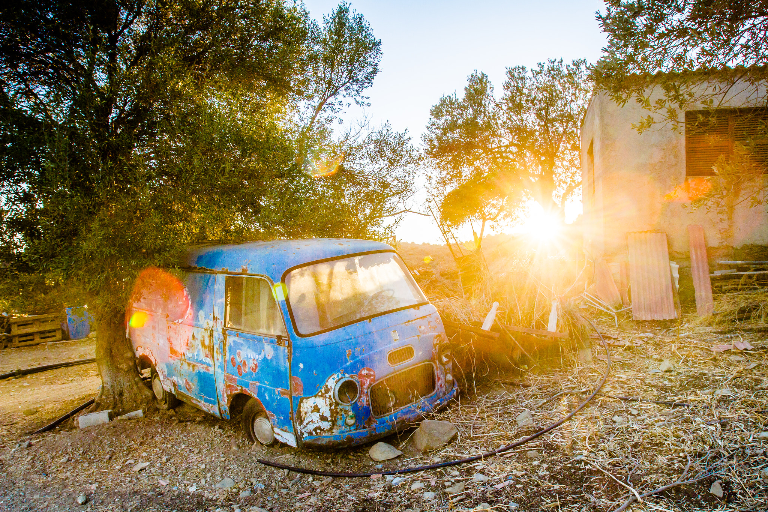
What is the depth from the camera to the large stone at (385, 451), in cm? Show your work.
Opposite edges: (370, 457), (400, 450)
Actual size across the view ≈ 28.6 cm
Size in pixels = sqrt((400 - 370)^2 + (457 - 450)^2) = 31 px
Focal length ≈ 410 px
Depth = focal length * actual size / size in pixels = 410 * 28.6 / 31 = 378.3 cm
